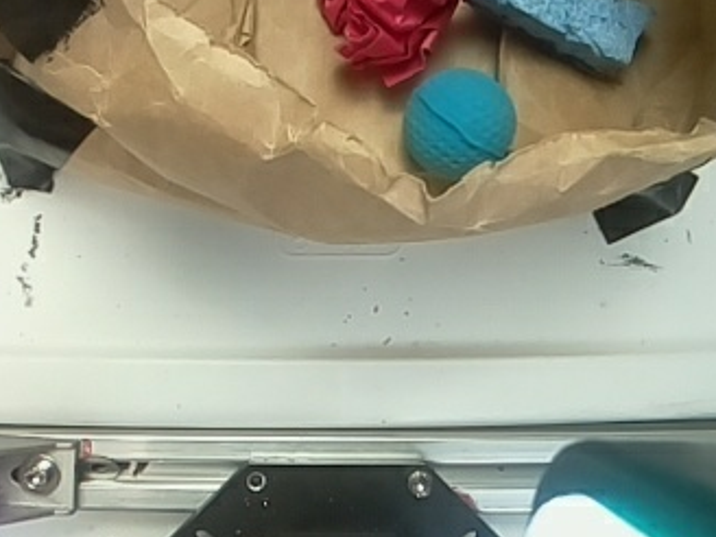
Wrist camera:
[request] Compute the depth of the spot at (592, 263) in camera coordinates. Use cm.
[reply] 29.5 centimetres.
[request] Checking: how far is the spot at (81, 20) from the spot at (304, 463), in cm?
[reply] 18.1 centimetres.
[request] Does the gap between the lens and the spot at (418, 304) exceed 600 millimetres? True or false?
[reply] False.
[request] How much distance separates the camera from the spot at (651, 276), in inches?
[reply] 11.8 inches.
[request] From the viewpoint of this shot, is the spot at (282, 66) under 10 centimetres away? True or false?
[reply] False.
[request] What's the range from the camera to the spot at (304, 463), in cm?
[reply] 27.3 centimetres.
